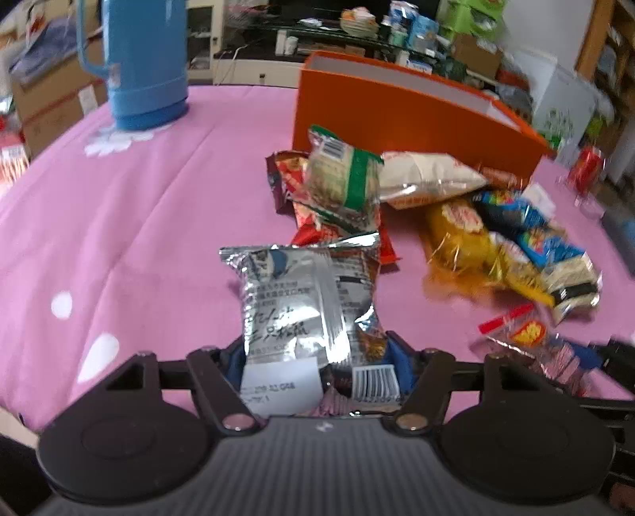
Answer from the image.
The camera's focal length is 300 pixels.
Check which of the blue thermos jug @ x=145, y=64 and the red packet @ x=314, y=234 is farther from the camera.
blue thermos jug
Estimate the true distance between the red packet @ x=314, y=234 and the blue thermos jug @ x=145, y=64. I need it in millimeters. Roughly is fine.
346
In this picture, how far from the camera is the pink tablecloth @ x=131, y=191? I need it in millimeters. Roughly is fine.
239
